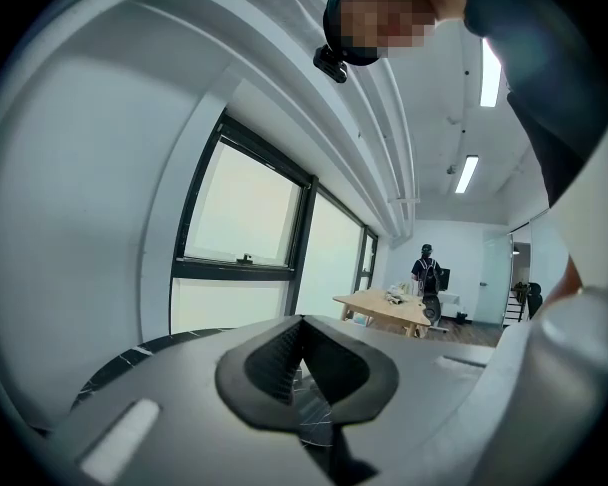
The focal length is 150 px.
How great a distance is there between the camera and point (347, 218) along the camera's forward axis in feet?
6.825

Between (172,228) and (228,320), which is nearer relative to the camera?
(172,228)

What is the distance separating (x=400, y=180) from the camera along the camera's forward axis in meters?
1.479

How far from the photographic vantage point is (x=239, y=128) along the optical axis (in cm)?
75.2

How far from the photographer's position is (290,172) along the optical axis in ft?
3.608

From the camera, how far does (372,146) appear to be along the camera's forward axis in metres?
1.026

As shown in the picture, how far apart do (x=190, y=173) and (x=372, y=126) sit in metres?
1.110

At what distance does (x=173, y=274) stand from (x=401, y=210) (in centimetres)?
279.0

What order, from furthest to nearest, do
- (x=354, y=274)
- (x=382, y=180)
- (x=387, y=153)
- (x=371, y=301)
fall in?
(x=354, y=274) → (x=382, y=180) → (x=371, y=301) → (x=387, y=153)

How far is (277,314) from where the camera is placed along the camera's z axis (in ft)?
4.048

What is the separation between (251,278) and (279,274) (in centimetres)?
24.2

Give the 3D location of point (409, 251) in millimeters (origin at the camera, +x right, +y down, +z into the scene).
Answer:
(2606, 209, 3293)

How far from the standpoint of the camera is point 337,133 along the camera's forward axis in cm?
101.9

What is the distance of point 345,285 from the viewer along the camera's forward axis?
222.3 centimetres

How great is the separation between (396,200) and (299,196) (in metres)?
1.386

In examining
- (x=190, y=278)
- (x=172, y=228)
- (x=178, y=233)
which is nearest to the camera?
(x=172, y=228)

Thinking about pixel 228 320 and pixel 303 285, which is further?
pixel 303 285

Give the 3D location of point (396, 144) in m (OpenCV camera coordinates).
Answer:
(0.723, -0.769, 0.947)

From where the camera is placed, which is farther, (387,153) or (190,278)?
(387,153)

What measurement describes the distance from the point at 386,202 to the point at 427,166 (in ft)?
6.046

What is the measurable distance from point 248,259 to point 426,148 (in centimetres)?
335.7

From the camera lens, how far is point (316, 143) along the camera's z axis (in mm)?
886

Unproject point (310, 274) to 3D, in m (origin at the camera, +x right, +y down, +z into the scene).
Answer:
(0.066, 0.320, 1.506)
